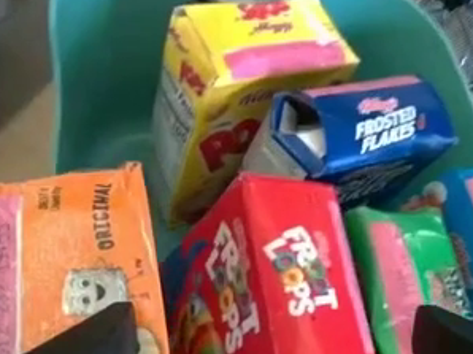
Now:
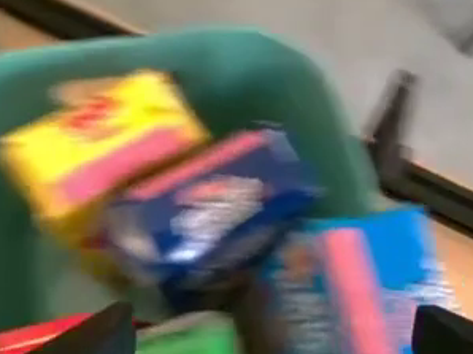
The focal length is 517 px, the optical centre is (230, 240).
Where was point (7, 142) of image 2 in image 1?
[172, 6]
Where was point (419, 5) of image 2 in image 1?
hidden
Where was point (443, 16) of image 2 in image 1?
hidden
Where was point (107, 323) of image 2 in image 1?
on the gripper
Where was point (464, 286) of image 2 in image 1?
out of view
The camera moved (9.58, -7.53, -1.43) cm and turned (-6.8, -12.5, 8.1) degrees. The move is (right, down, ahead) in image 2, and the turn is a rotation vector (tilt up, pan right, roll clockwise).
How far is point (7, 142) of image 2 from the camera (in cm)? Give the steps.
Match in image 1: (172, 6)
Lens distortion: small
With the camera's turn undone = (172, 6) rotated by (6.8, 12.5, -8.1) degrees = (246, -67)
Shift in x = 246 - 7 = 239 px
Pixels from centre = 246 - 230 = 16 px
Depth = (focal length * move right - pixels from centre * move ahead) / shift = (517 * 9.58 - 16 * (-1.43)) / 239 = (4952.86 - (-22.88)) / 239 = 4975.74 / 239 = 20.8 cm
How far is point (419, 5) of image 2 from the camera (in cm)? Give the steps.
Match in image 1: hidden, so can't triangulate
Estimated depth ≈ 143.5 cm
